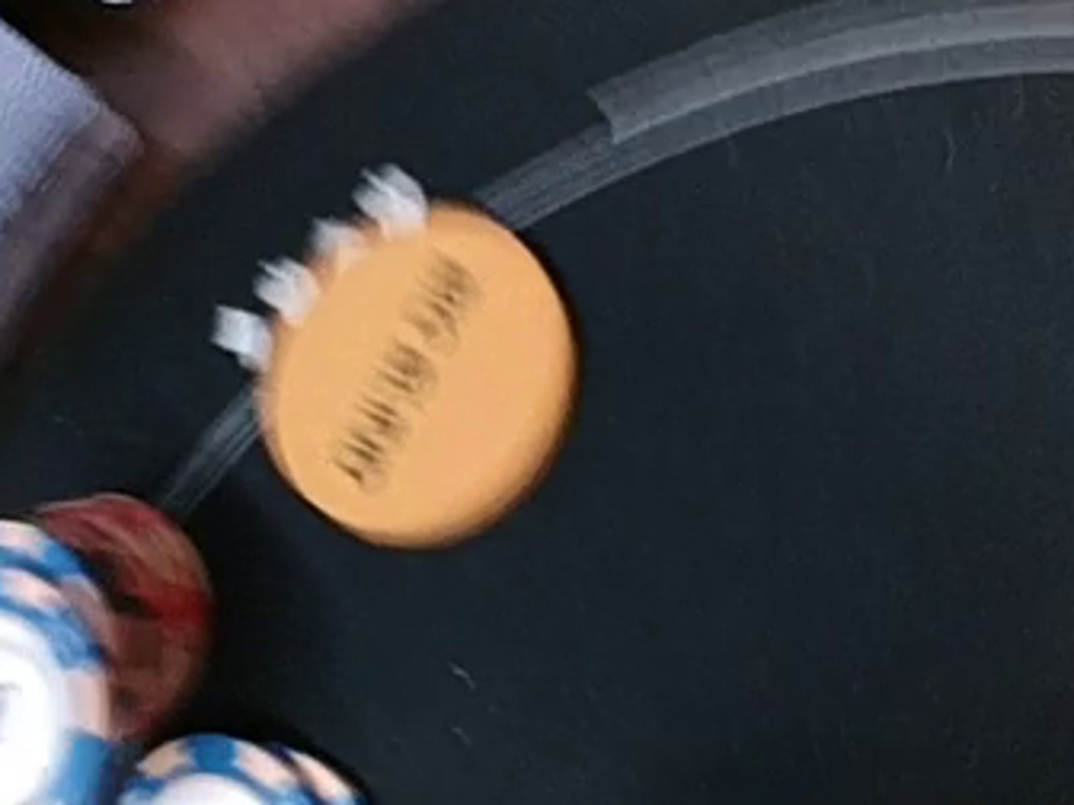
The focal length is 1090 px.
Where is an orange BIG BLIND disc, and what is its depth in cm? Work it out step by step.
Pixel: (417, 391)
Edge pixels: (342, 521), (507, 233)
Apparent size = √((507 − 342)² + (521 − 233)²) = 332 px
Real size ≈ 4.8 cm
Depth = focal length × real size ÷ apparent size = 1090 × 4.8 ÷ 332 = 15.8 cm
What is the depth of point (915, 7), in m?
0.146
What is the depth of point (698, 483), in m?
0.143
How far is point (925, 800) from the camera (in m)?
0.128
